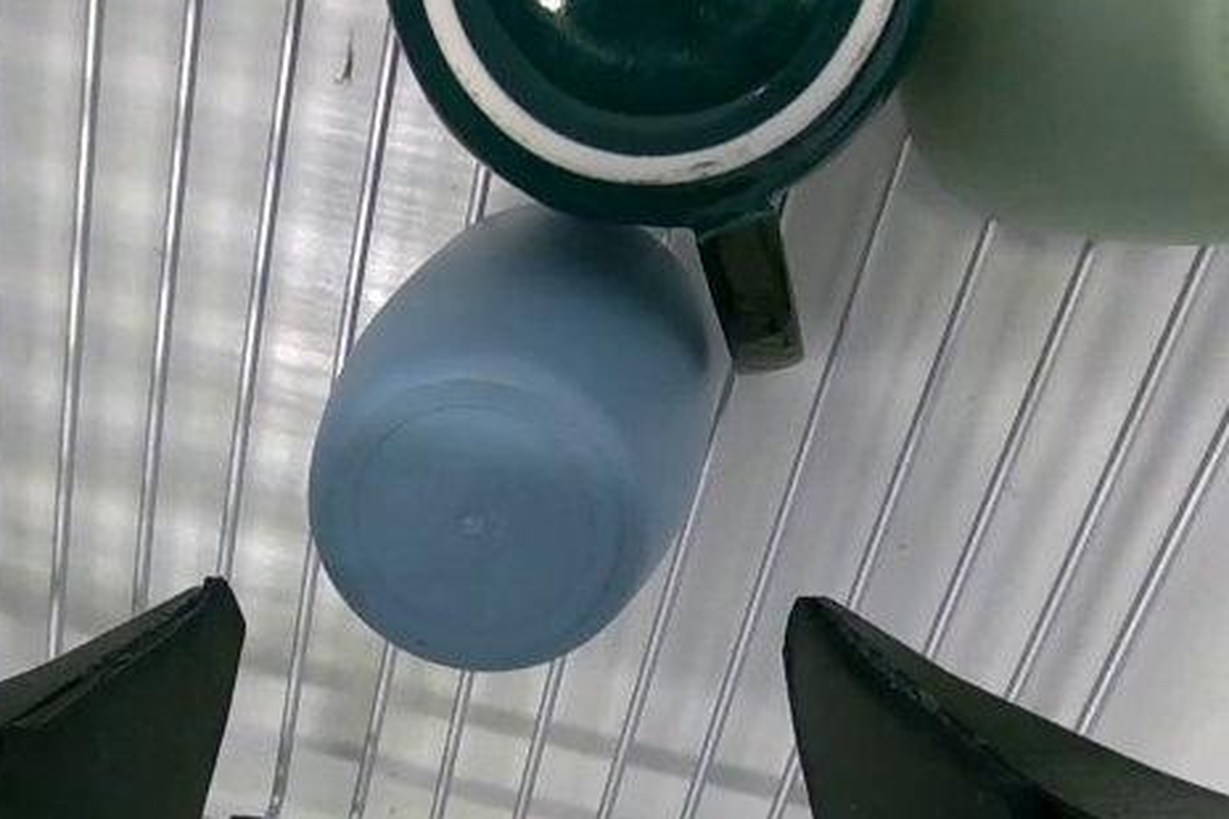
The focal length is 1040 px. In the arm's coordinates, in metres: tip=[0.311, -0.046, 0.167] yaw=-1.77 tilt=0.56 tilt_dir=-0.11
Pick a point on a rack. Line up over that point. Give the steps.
Rack: at (128, 167)
Where the gripper would land: (515, 591)
Error right in the picture ≈ -0.126 m
Error up in the picture ≈ 0.058 m
Picture right, in the arm's axes = (cos(yaw), sin(yaw)) = (cos(-1.77), sin(-1.77)) = (-0.198, -0.980)
Picture up, in the arm's axes = (-sin(yaw), cos(yaw)) = (0.980, -0.198)
Move = error right × picture right + error up × picture up = -0.126 × (-0.198, -0.980) + 0.058 × (0.980, -0.198) = (0.082, 0.112) m
Goal = tip + move = (0.311, -0.046) + (0.082, 0.112) = (0.393, 0.066) m
Length of the move = √(0.082² + 0.112²) = 0.139 m
Lined up to begin with (within 0.02 m)? 0.139 ≥ 0.02, so no
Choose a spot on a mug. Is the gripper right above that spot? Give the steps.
Mug: at (646, 33)
Where the gripper would land: (515, 591)
Error right in the picture ≈ 0.017 m
Error up in the picture ≈ 0.080 m
Picture right, in the arm's axes = (cos(yaw), sin(yaw)) = (cos(-1.77), sin(-1.77)) = (-0.198, -0.980)
Picture up, in the arm's axes = (-sin(yaw), cos(yaw)) = (0.980, -0.198)
Move = error right × picture right + error up × picture up = 0.017 × (-0.198, -0.980) + 0.080 × (0.980, -0.198) = (0.075, -0.033) m
Goal = tip + move = (0.311, -0.046) + (0.075, -0.033) = (0.386, -0.079) m
Length of the move = √(0.075² + (-0.033)²) = 0.082 m
Lined up (within 0.02 m)? 0.082 ≥ 0.02, so no
